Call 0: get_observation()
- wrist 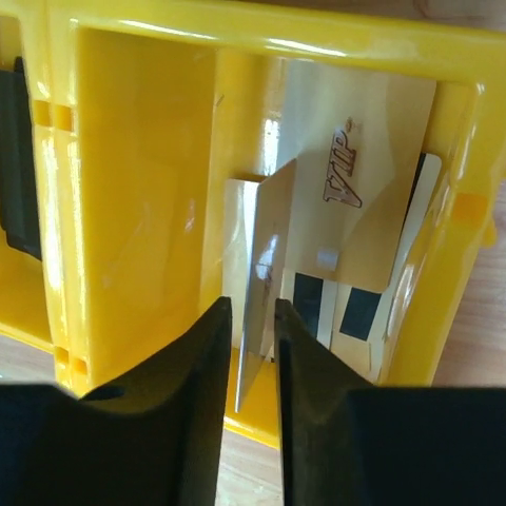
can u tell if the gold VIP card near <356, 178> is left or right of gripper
right
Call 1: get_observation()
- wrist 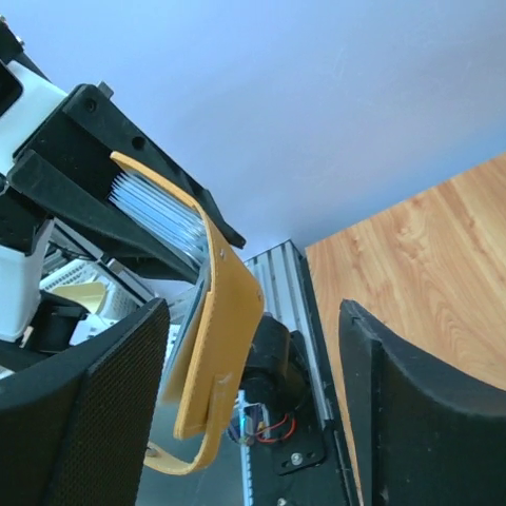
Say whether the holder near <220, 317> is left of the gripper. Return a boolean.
true
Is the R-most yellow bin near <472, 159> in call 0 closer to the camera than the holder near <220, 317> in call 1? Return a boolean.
true
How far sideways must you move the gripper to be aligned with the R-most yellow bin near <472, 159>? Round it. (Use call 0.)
right: 0.05 m
